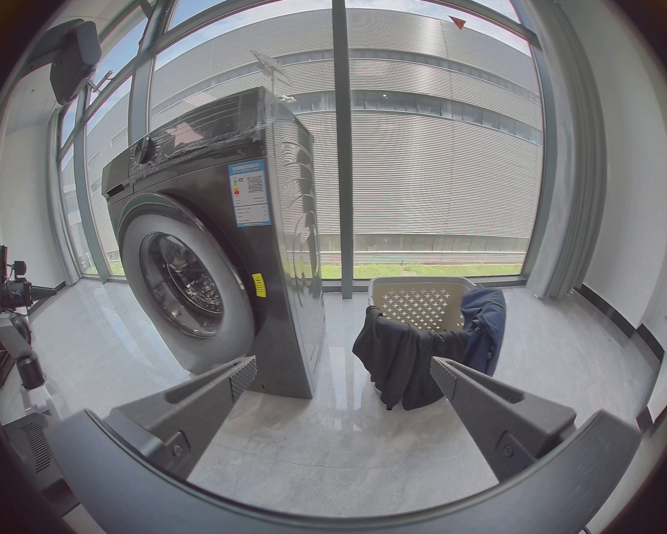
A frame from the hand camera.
> what's the real distance the laundry basket at column 422, row 302 to the washing machine at column 207, row 240
I need it in inches. Number only.
27.3
> The washing machine at column 207, row 240 further away than the laundry basket at column 422, row 302?
No
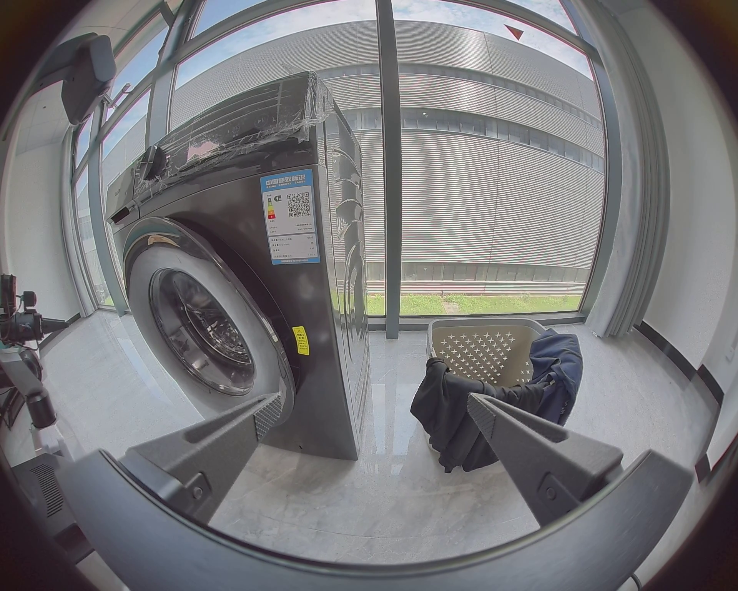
> what's the real distance the basket at column 485, row 347 to the black garment at column 452, row 416
I need it in inches. Number only.
13.2
> Point column 245, row 135 further away than the basket at column 485, row 347?
No
